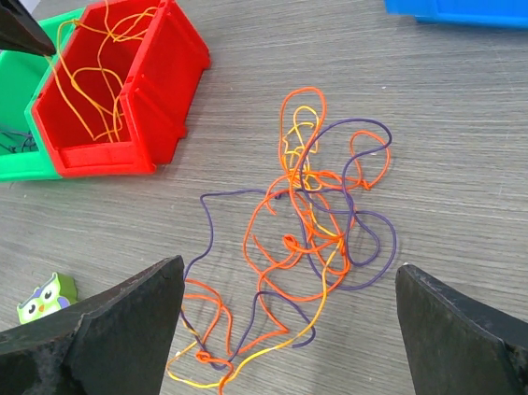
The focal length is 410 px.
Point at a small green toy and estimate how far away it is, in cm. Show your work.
Location: (52, 298)
Edges: (17, 307), (74, 284)
Span in pixels = √((74 - 17)² + (307 - 284)²) = 61 px
Actual span ≈ 5.2 cm
Depth = focal length · actual span / span in pixels = 410 · 5.2 / 61 = 35.0 cm
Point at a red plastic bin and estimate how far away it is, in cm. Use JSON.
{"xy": [160, 63], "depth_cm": 36.0}
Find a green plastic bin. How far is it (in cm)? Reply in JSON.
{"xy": [8, 91], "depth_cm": 45.5}
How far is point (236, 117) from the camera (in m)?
0.379
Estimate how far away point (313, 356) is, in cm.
25.5
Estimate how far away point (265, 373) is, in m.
0.262
